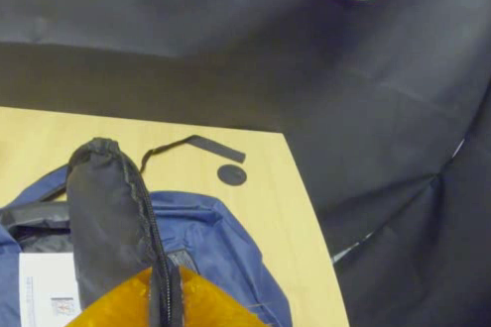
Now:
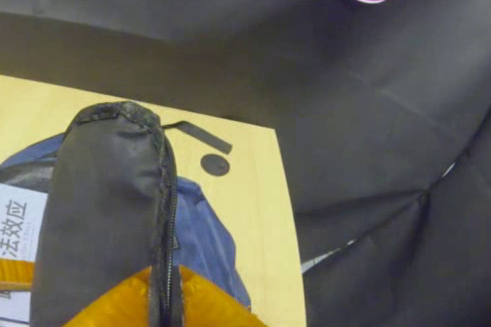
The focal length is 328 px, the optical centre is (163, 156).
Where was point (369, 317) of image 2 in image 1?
[401, 304]
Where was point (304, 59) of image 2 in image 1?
[306, 62]
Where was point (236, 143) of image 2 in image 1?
[249, 151]
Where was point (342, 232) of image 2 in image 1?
[361, 225]
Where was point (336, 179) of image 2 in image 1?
[351, 174]
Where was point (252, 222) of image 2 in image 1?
[276, 226]
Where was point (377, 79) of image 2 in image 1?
[378, 73]
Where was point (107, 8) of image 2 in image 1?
[107, 28]
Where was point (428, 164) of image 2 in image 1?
[435, 149]
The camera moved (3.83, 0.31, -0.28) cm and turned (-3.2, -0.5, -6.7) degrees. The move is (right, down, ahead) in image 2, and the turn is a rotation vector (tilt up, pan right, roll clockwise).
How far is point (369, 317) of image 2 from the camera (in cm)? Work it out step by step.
Match in image 1: (401, 304)
Lens distortion: too large to triangulate
Depth by eye ~ 57.8 cm
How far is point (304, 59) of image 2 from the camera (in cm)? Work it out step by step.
Match in image 1: (306, 62)
Lens distortion: too large to triangulate
Depth by eye ~ 53.8 cm
